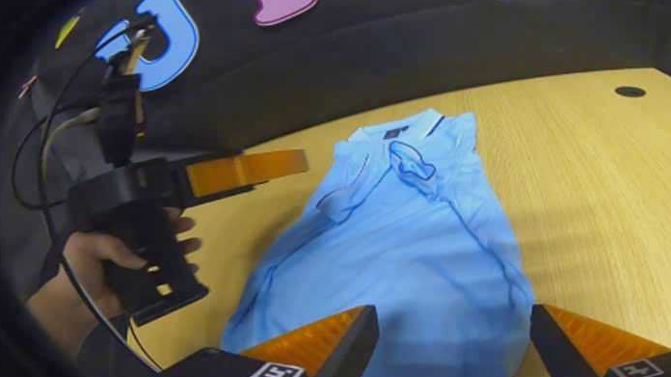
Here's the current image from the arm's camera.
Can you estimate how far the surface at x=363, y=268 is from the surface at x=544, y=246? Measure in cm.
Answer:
roughly 18.5 cm
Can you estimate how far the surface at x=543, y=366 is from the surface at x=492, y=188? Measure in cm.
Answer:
roughly 22.5 cm
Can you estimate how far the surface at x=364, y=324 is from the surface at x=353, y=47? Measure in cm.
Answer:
roughly 55.3 cm
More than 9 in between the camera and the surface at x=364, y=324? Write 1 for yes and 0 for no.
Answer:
0
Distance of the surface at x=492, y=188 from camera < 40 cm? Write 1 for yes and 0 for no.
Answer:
1
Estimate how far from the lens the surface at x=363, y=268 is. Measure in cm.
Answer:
roughly 30.1 cm
